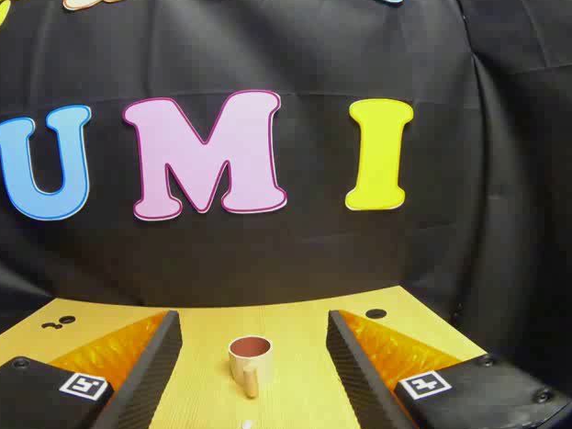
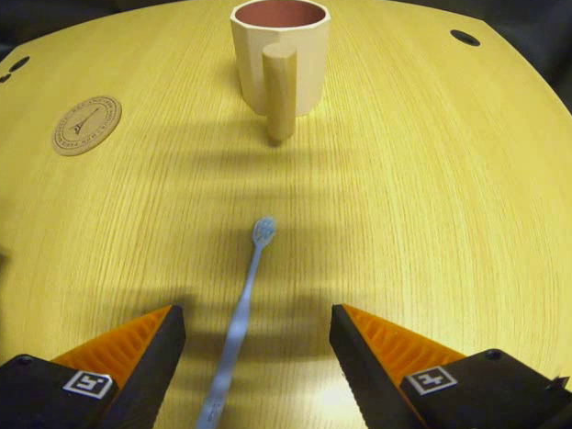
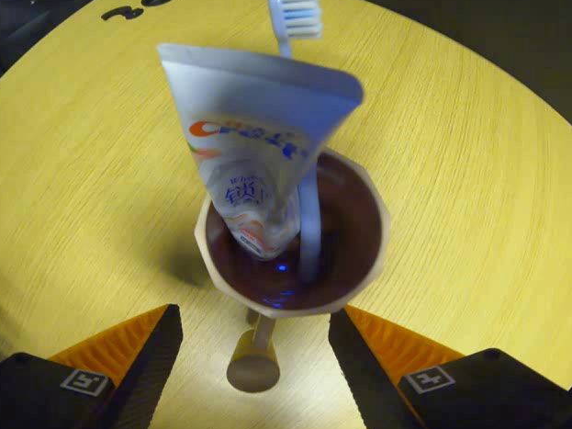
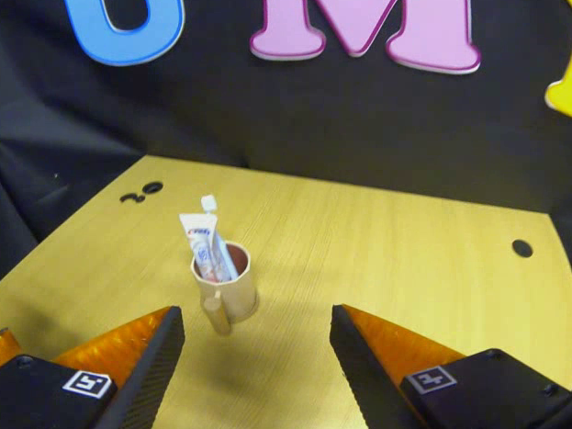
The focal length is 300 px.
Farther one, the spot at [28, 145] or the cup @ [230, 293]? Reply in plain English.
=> Of the spot at [28, 145] and the cup @ [230, 293], the camera is farther from the spot at [28, 145].
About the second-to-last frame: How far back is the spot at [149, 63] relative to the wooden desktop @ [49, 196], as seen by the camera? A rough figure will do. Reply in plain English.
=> From the viewpoint, the spot at [149, 63] is farther than the wooden desktop @ [49, 196] by approximately 4 centimeters.
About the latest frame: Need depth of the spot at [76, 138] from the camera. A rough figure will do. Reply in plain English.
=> The spot at [76, 138] has a depth from the camera of 64 centimeters.
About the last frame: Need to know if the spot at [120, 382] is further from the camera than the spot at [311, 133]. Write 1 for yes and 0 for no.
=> 0
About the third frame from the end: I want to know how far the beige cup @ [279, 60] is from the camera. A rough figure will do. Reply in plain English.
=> The beige cup @ [279, 60] sits 15 centimeters from the camera.
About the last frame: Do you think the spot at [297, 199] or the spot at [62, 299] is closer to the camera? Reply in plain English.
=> Between the spot at [297, 199] and the spot at [62, 299], the one more in the foreground is the spot at [62, 299].
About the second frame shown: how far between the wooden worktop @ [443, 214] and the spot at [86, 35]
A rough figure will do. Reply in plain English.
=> The estimated distance from the spot at [86, 35] to the wooden worktop @ [443, 214] is 62 centimeters.
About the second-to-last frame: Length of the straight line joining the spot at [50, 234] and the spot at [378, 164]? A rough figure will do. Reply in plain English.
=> Between the spot at [50, 234] and the spot at [378, 164], the distance is 30 centimeters.
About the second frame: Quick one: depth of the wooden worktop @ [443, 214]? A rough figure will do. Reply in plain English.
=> The camera sees the wooden worktop @ [443, 214] at a depth of 21 centimeters.
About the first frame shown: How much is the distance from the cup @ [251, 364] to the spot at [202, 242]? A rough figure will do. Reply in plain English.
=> The actual distance between the cup @ [251, 364] and the spot at [202, 242] is close to 36 centimeters.
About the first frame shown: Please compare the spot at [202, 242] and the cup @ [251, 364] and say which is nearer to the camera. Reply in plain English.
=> The spot at [202, 242] and the cup @ [251, 364] differ in depth, and the closer of them is the cup @ [251, 364].
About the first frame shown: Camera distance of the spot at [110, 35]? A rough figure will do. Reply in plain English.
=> From the lens, the spot at [110, 35] is about 47 centimeters away.
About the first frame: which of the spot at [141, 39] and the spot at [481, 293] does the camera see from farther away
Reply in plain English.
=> Checking the spot at [141, 39] against the spot at [481, 293], the farther from the camera turns out to be the spot at [481, 293].
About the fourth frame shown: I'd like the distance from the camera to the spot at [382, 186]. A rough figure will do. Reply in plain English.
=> The estimated depth of the spot at [382, 186] from the camera is 60 centimeters.
